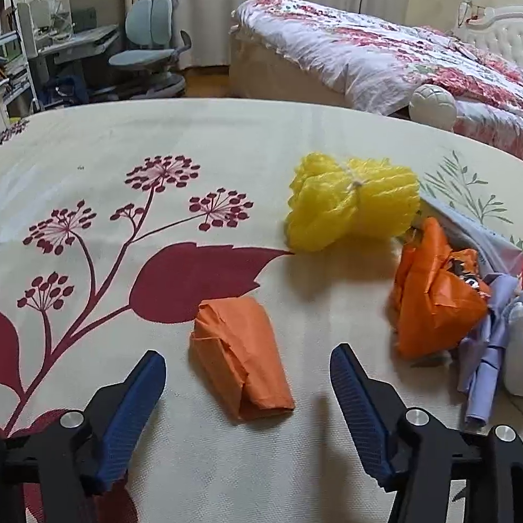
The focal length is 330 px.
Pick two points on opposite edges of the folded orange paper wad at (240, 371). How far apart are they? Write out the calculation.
Real size ≈ 5.1 cm
Opposite edges: (219, 299), (254, 419)
Apparent size = √((254 - 219)² + (419 - 299)²) = 125 px
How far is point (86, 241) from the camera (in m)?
0.182
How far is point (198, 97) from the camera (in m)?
2.000
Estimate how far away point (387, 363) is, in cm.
13.1
